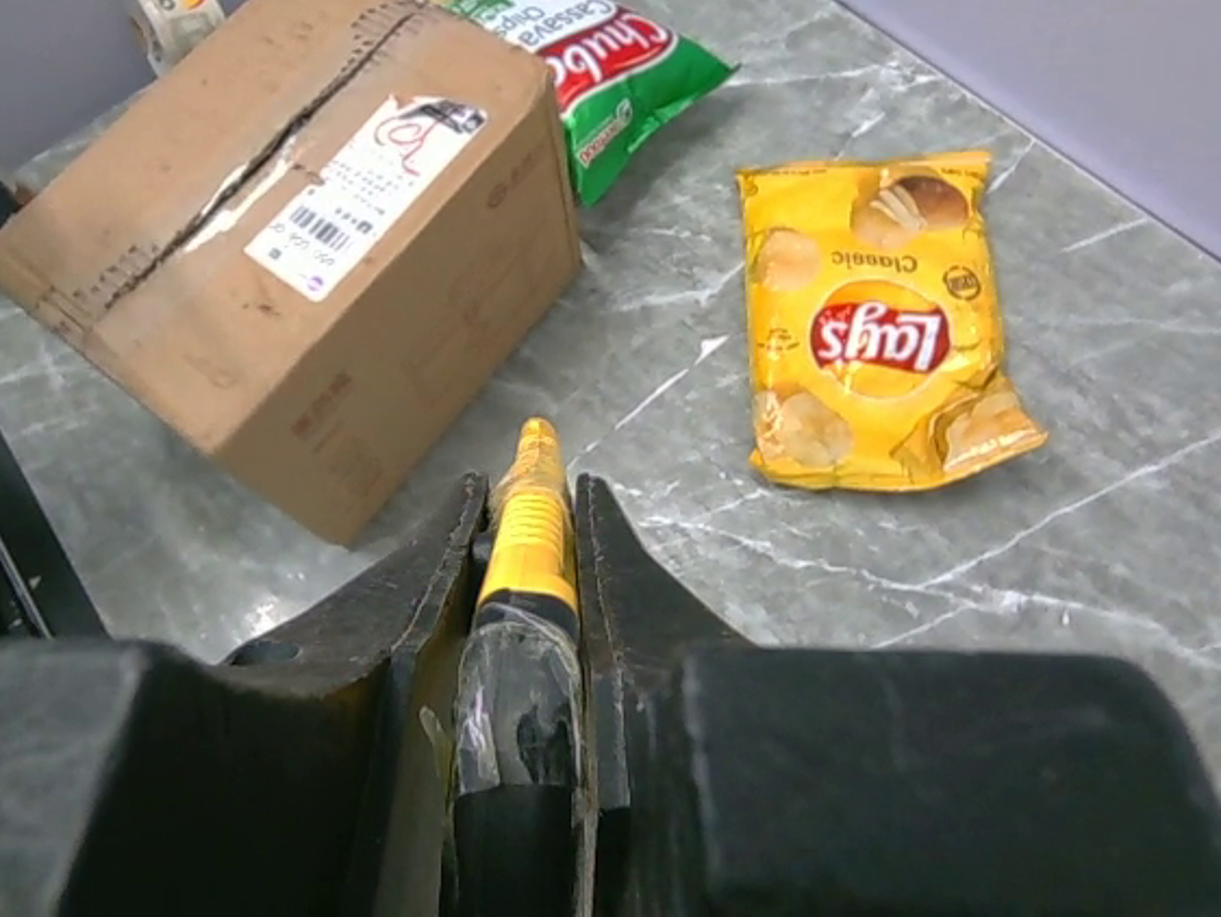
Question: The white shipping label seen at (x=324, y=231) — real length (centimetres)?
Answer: 12.3

